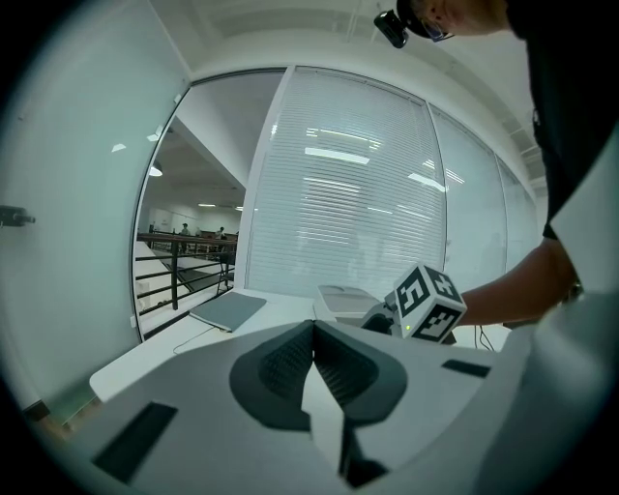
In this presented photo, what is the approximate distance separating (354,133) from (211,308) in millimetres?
1006

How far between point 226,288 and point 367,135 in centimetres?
295.5

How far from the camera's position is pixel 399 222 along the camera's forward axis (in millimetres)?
665

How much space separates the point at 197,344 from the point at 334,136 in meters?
0.962

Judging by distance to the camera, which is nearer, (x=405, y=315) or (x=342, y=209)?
(x=405, y=315)

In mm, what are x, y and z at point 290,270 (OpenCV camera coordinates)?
(-86, 101, 642)

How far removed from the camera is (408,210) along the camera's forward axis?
66.8cm

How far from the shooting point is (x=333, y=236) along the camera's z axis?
651 mm

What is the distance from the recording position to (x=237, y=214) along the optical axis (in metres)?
2.735

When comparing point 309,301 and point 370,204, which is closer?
point 309,301

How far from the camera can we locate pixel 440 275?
0.163 metres

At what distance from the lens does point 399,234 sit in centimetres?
66.5

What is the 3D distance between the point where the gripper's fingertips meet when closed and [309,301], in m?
0.518

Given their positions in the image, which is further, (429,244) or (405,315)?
(429,244)

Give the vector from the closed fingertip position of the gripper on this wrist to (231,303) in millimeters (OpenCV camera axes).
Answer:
(-267, 131, 323)

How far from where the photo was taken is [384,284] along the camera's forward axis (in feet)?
2.170

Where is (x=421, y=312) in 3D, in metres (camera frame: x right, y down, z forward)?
(0.126, 0.074, 0.134)

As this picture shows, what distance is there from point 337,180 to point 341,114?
452 millimetres

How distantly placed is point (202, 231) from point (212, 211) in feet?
1.573

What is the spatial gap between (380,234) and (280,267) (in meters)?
0.494

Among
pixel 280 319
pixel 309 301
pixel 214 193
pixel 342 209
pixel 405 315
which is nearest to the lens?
pixel 405 315

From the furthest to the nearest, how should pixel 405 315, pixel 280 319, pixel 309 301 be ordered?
pixel 309 301, pixel 280 319, pixel 405 315

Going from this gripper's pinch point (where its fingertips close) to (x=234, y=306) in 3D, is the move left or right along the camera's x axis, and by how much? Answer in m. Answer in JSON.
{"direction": "left", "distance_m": 0.245}

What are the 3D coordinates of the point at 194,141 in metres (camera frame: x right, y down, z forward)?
(-1.350, -1.249, 1.220)

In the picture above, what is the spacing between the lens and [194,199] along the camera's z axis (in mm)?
2601

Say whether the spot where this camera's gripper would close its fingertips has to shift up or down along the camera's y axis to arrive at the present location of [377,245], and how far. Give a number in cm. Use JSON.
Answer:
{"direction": "up", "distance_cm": 6.6}

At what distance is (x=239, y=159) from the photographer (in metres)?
2.246
